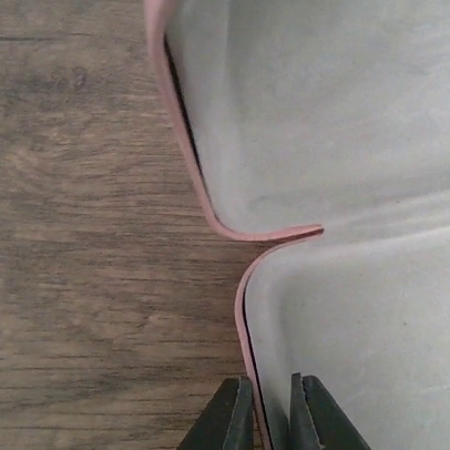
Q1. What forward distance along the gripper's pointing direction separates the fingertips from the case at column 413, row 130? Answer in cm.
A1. 6

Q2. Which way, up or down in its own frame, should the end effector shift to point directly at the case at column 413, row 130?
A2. up

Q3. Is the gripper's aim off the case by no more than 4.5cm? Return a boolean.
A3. False

